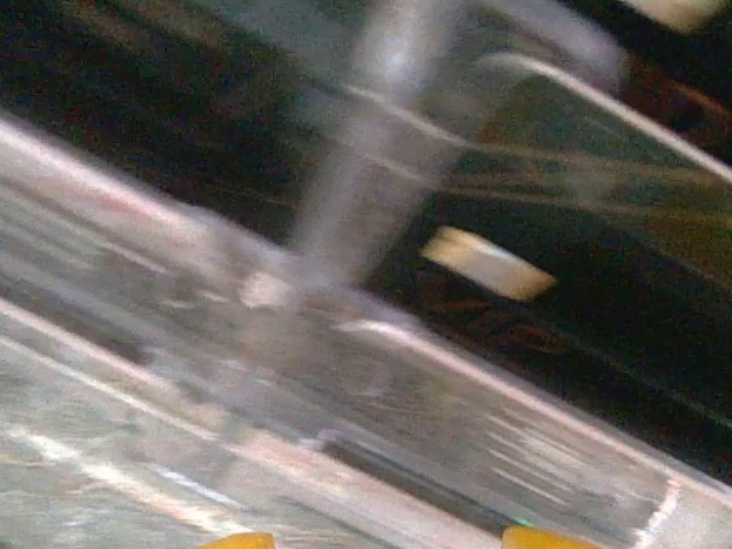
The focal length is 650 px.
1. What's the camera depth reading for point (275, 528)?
14.7 cm
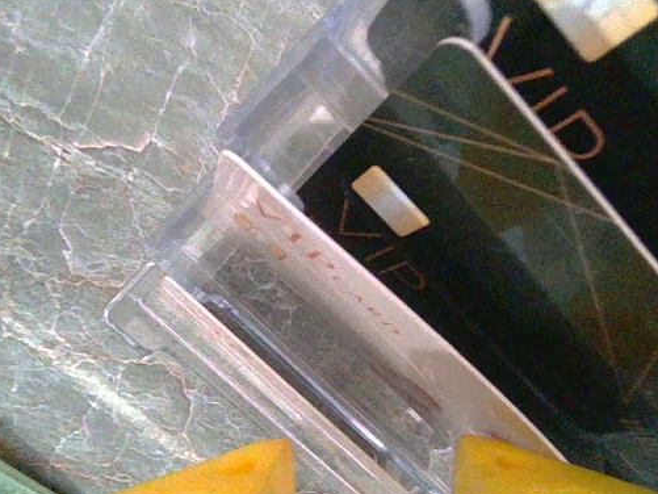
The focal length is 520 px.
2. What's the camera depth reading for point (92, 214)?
14.1 cm
